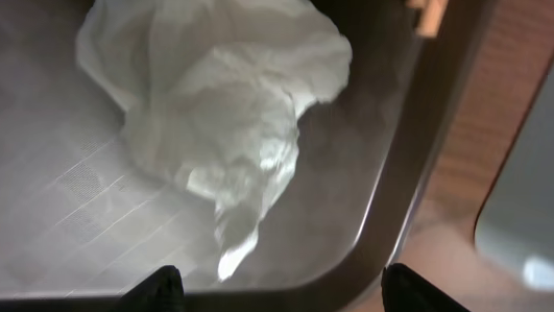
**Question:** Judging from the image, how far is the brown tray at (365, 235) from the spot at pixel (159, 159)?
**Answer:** 108 mm.

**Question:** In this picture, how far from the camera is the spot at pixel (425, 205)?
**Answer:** 171 mm.

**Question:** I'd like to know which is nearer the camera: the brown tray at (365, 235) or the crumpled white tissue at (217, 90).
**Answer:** The crumpled white tissue.

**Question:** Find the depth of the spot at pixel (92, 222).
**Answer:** 125 mm.

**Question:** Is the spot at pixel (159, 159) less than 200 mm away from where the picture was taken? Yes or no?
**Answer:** Yes.

